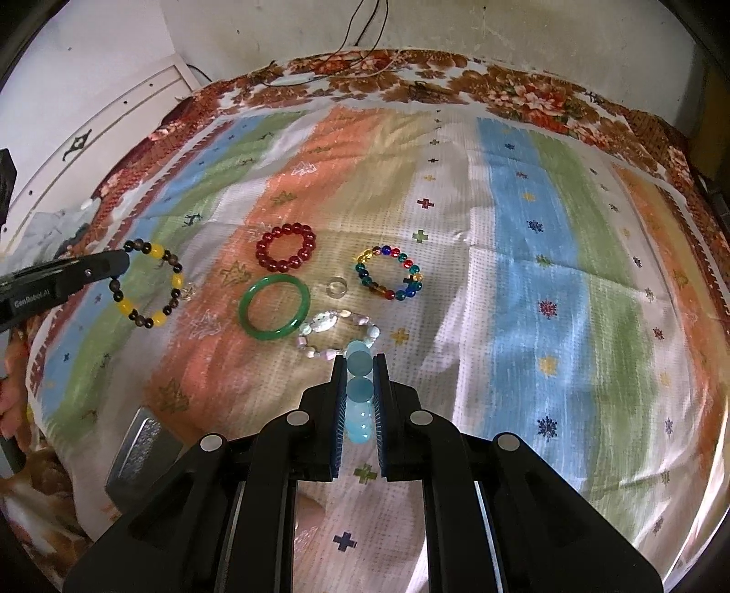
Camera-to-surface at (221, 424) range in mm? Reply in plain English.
The surface at (221, 424) lies at roughly 202 millimeters from the camera.

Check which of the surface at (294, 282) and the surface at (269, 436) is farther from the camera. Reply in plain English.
Of the surface at (294, 282) and the surface at (269, 436), the one sitting further away is the surface at (294, 282).

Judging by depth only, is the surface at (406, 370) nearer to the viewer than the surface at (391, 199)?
Yep

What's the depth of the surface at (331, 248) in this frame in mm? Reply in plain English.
The surface at (331, 248) appears at a camera distance of 297 millimeters.

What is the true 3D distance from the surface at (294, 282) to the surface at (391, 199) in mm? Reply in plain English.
The Euclidean distance from the surface at (294, 282) to the surface at (391, 199) measures 156 millimeters.

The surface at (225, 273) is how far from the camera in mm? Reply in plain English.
The z-distance from the camera to the surface at (225, 273) is 294 millimeters.

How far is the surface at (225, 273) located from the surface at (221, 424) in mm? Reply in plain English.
The actual distance between the surface at (225, 273) and the surface at (221, 424) is close to 169 millimeters.

